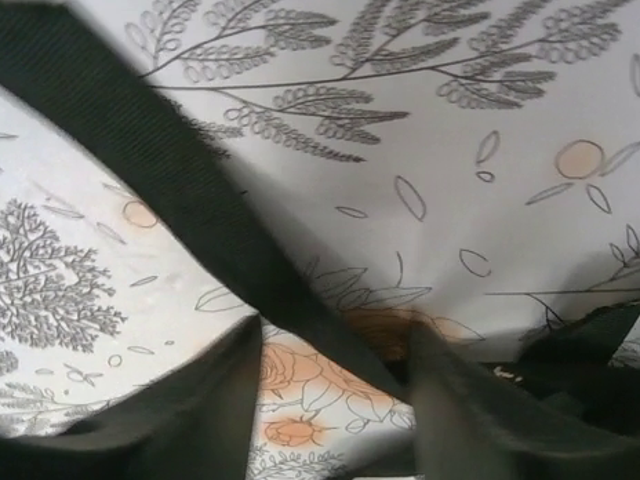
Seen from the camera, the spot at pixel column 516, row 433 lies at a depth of 3 inches.
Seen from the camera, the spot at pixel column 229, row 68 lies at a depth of 4 inches.
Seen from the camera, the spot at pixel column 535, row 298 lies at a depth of 5 inches.
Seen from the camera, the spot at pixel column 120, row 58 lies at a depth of 4 inches.
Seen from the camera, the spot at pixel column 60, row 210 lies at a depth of 5 inches.
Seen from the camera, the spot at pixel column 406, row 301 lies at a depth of 6 inches.
